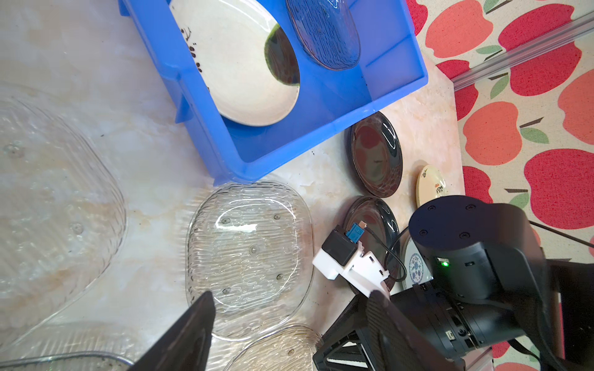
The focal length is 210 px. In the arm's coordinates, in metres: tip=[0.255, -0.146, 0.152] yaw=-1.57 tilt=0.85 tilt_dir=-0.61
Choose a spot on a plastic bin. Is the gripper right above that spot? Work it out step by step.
Plastic bin: at (236, 156)
Going straight down, the gripper lands at: (213, 260)
Error right in the image: about -0.014 m (as if seen from straight overhead; perspective puts the point's pixel right of the landing spot)
Error up in the image: about 0.074 m
Image right, in the arm's axes = (cos(yaw), sin(yaw)) = (cos(-1.57), sin(-1.57)) = (0.001, -1.000)
Image up, in the arm's axes = (-sin(yaw), cos(yaw)) = (1.000, 0.001)
Move = error right * image right + error up * image up = -0.014 * (0.001, -1.000) + 0.074 * (1.000, 0.001) = (0.074, 0.014) m
Goal = tip + move = (0.255, -0.146) + (0.074, 0.014) = (0.329, -0.132) m
Distance to move = sqrt(0.074^2 + 0.014^2) = 0.075 m
Lined up (within 0.02 m)? 0.075 >= 0.02, so no
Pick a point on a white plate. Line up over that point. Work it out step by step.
White plate: at (227, 28)
Going straight down, the gripper lands at: (213, 260)
Error right in the image: about -0.004 m
Error up in the image: about 0.240 m
Image right, in the arm's axes = (cos(yaw), sin(yaw)) = (cos(-1.57), sin(-1.57)) = (0.001, -1.000)
Image up, in the arm's axes = (-sin(yaw), cos(yaw)) = (1.000, 0.001)
Move = error right * image right + error up * image up = -0.004 * (0.001, -1.000) + 0.240 * (1.000, 0.001) = (0.240, 0.004) m
Goal = tip + move = (0.255, -0.146) + (0.240, 0.004) = (0.495, -0.142) m
Distance to move = sqrt(0.240^2 + 0.004^2) = 0.240 m
Lined up already (within 0.02 m)? 0.240 >= 0.02, so no
